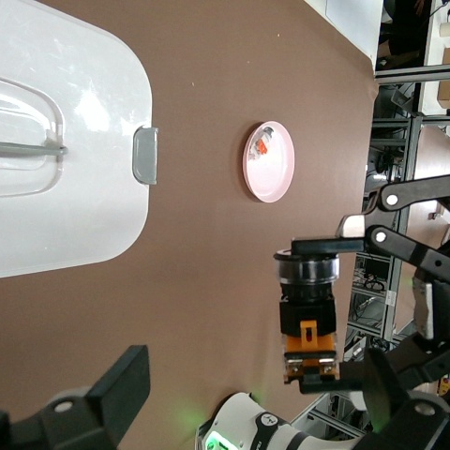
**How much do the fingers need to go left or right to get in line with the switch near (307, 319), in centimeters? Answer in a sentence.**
For the fingers to line up with the switch near (307, 319), the hand should shift 2.5 cm right.

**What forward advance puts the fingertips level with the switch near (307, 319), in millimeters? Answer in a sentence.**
The along-axis distance from the fingertips to the switch near (307, 319) works out to 25 mm.

